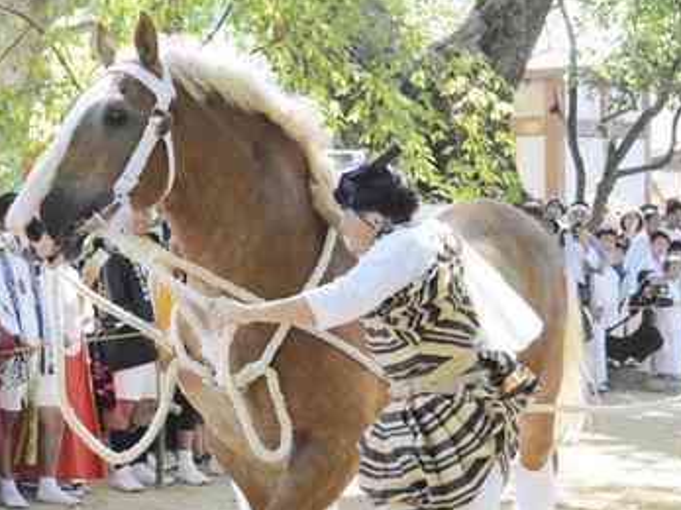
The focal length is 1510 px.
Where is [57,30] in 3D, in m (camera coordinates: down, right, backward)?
(-1.27, -1.59, -8.49)

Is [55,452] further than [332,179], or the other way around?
[55,452]

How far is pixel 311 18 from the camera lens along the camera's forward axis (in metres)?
8.69

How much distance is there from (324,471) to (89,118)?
146cm

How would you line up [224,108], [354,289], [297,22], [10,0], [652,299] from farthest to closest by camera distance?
1. [10,0]
2. [652,299]
3. [297,22]
4. [224,108]
5. [354,289]

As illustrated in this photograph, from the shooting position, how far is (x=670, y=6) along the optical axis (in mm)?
21858

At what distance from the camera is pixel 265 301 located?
5.14 meters

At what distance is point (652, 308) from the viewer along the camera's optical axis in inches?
651

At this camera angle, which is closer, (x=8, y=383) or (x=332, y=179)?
(x=332, y=179)

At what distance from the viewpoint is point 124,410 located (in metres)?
10.6

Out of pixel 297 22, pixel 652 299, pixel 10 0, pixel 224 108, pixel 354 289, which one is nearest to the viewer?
pixel 354 289

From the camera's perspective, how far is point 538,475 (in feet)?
22.3

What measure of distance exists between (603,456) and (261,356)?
6.81 metres

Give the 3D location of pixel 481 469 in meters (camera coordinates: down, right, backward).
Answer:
(0.66, 0.43, -4.65)

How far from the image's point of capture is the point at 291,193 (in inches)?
209

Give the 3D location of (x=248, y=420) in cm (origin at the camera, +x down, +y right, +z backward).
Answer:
(56, -31, -512)

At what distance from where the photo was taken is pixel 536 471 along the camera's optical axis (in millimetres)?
6806

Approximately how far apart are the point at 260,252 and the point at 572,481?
221 inches

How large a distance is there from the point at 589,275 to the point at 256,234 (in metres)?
11.1

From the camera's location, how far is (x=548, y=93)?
2818cm

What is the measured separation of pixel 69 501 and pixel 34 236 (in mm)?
5570

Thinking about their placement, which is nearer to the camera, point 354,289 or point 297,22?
point 354,289

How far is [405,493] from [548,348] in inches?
100
